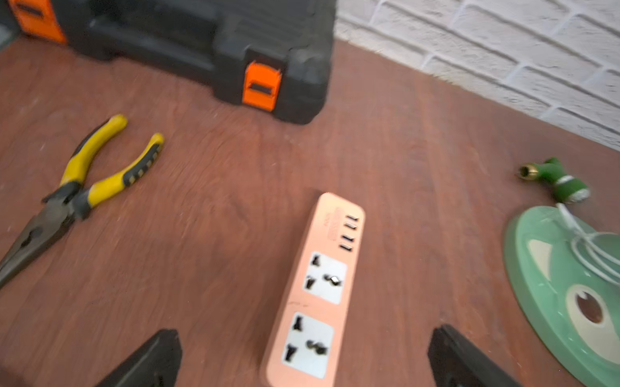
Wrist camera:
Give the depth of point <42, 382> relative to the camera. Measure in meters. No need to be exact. Approximately 0.17 m
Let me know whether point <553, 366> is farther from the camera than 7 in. Yes
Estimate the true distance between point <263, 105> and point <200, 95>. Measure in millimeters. Approximately 77 mm
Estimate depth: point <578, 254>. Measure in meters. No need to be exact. Approximately 0.33 m
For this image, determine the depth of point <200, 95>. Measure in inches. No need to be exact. Approximately 12 in
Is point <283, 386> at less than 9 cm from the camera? No
